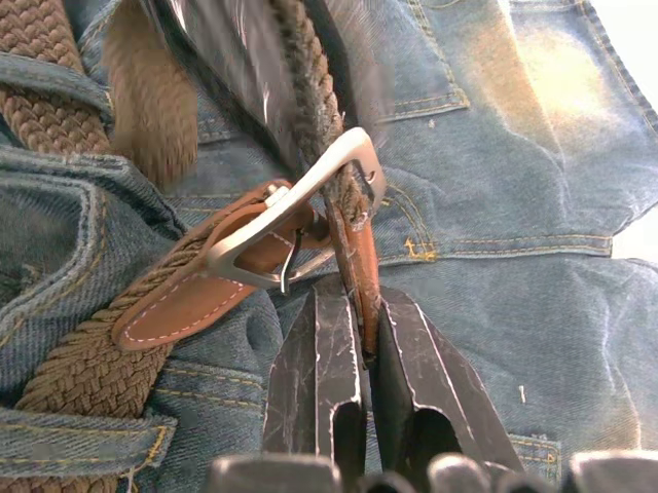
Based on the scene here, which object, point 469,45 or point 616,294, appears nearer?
point 616,294

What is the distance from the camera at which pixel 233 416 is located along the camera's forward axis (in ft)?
0.435

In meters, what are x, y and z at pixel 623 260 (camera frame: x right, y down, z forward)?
(0.170, 0.010, 0.229)

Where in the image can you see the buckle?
[309,205]

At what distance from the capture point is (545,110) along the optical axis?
27.2 cm

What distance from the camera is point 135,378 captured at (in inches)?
4.50

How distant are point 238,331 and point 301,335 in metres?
0.071

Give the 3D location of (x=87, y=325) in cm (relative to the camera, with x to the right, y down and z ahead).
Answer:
(-5.9, 2.0, 9.8)

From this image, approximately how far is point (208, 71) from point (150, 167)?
5.9 cm

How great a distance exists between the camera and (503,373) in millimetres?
187

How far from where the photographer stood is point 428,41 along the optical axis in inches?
9.84

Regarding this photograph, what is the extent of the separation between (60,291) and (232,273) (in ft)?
0.128

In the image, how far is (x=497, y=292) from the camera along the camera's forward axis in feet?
0.650

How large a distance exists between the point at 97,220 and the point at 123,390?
0.161ft

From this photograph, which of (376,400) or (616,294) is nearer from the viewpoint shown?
(376,400)

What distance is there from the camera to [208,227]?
0.098 m

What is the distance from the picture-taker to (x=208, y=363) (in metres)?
0.133

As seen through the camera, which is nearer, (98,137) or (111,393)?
(111,393)

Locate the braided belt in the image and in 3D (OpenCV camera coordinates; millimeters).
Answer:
(72,381), at (-64, 35, 99)
